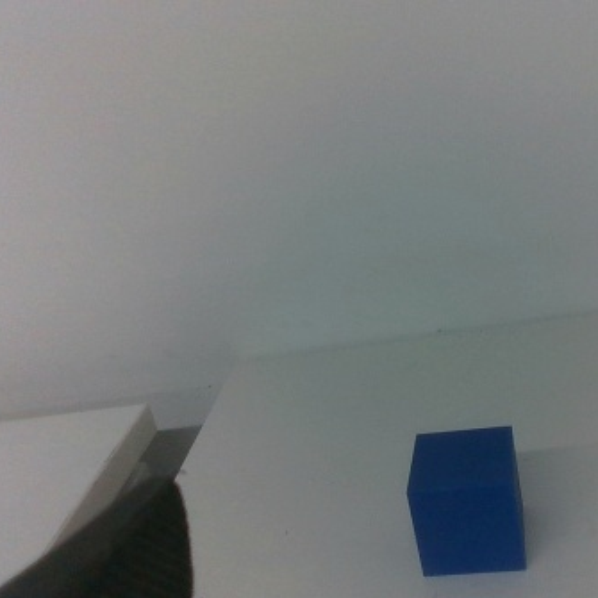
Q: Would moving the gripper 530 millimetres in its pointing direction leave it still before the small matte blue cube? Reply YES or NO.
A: NO
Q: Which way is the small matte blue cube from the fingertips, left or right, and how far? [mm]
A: right: 24 millimetres
